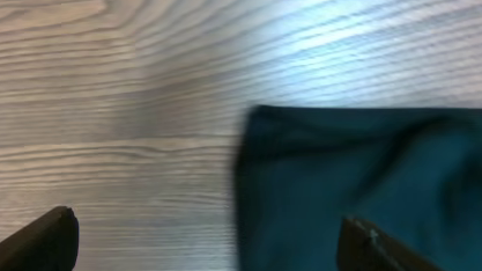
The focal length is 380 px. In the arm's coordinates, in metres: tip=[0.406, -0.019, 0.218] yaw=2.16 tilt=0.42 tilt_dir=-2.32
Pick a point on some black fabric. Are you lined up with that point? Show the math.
Black fabric: pixel (423, 170)
Going straight down, the gripper lands at: (235, 123)
Offset right in the image ≈ 0.149 m
Offset up in the image ≈ -0.032 m
Image right, in the arm's axes = (cos(yaw), sin(yaw)) = (cos(2.16), sin(2.16)) = (-0.556, 0.831)
Image up, in the arm's axes = (-sin(yaw), cos(yaw)) = (-0.831, -0.556)
Move = offset right × image right + offset up × image up = 0.149 × (-0.556, 0.831) + (-0.032) × (-0.831, -0.556) = (-0.056, 0.142) m
Goal = tip + move = (0.406, -0.019) + (-0.056, 0.142) = (0.350, 0.123) m
Length of the move = √((-0.056)² + 0.142²) = 0.153 m
Lined up (within 0.02 m)? 0.153 ≥ 0.02, so no
